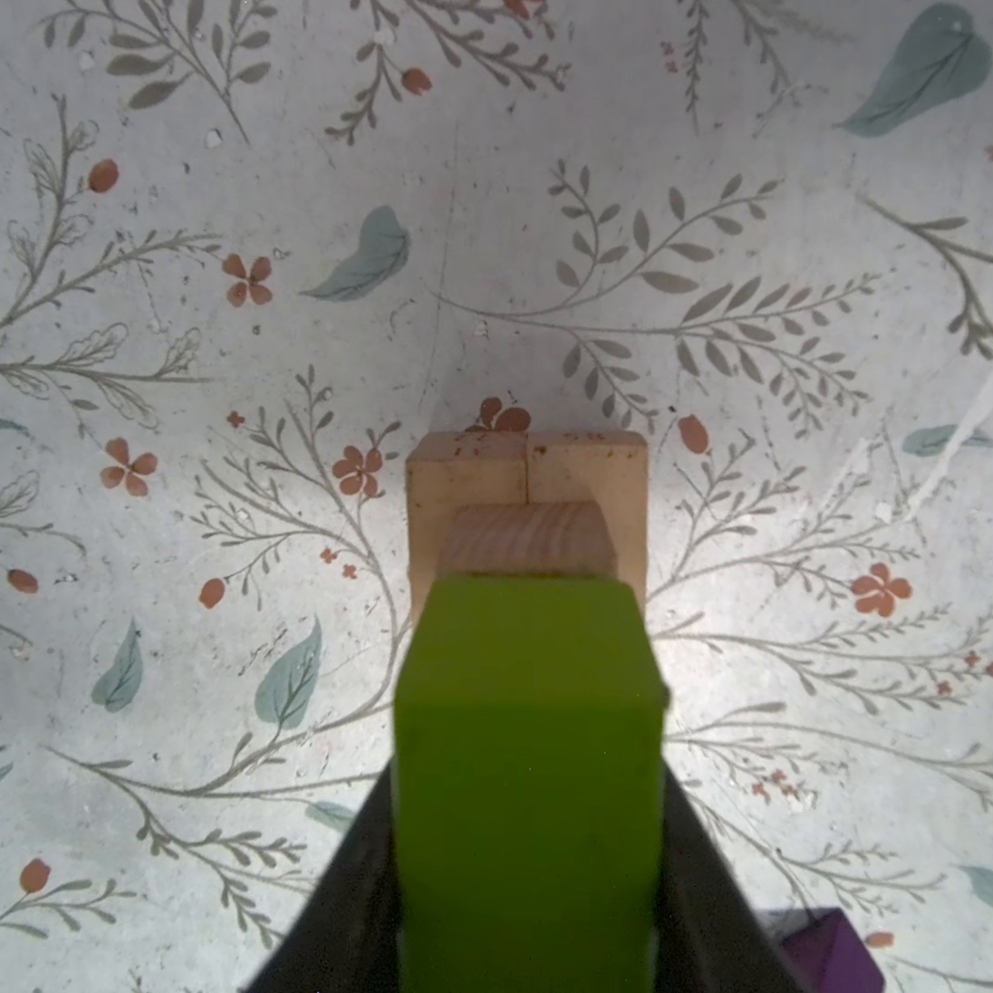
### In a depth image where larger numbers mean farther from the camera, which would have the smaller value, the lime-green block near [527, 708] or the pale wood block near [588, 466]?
The lime-green block

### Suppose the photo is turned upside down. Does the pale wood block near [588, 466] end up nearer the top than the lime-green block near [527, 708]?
No

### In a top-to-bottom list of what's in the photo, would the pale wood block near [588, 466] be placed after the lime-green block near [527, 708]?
No

